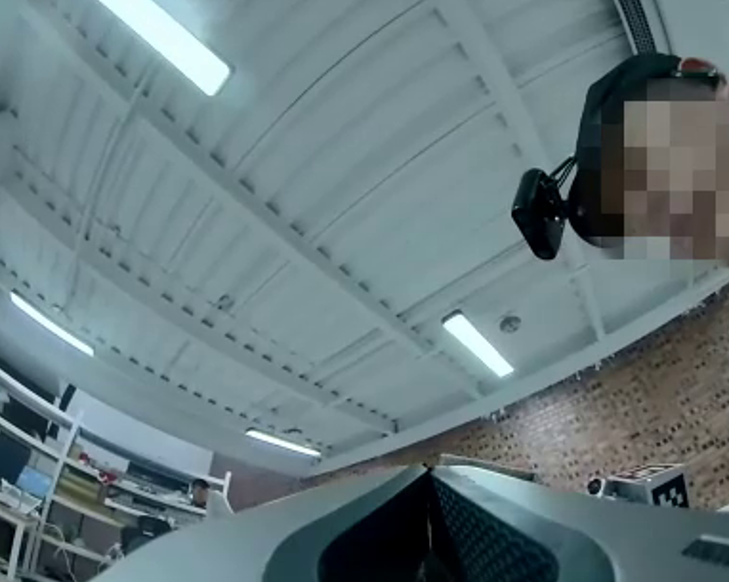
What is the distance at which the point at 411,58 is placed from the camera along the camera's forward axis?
1.443 metres

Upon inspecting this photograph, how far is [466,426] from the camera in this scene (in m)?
3.334

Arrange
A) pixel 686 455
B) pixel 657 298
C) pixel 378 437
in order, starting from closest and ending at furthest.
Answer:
pixel 686 455
pixel 657 298
pixel 378 437

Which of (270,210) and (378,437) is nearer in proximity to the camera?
(270,210)

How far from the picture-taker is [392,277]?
2.474 m

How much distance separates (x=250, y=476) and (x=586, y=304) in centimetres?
593.3

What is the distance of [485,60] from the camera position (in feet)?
4.401

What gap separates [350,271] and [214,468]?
439.6 centimetres

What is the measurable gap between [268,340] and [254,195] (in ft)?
5.163

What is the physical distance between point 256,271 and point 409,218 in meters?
1.342

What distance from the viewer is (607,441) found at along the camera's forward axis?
1.998 m

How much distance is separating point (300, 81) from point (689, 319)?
14.272 ft

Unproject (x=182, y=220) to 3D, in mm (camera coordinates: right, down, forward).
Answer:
(-1436, -563, 2183)

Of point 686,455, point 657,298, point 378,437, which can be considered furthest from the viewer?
point 378,437

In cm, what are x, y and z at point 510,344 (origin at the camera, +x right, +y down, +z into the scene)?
(165.8, 60.2, 296.3)

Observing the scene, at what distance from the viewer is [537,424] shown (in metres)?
2.679

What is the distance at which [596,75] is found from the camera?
1261mm

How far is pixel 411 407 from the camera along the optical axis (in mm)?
3938

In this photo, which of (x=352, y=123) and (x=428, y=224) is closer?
(x=352, y=123)

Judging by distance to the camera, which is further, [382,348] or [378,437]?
[378,437]

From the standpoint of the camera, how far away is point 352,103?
164.9 centimetres

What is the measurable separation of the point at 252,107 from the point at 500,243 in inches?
79.38

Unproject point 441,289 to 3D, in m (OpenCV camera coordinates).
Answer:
(0.684, -0.024, 2.512)
